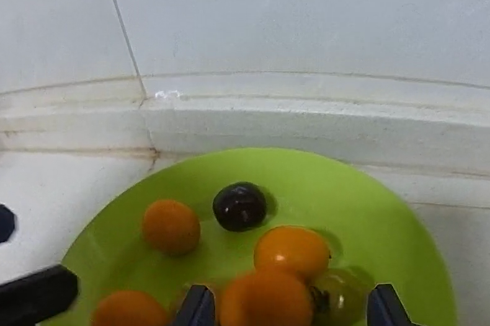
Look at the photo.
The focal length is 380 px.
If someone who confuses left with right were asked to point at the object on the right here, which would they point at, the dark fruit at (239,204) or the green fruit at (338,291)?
the dark fruit

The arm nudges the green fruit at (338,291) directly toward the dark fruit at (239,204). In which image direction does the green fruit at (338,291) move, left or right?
left

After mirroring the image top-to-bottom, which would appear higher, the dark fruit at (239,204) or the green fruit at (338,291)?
the green fruit

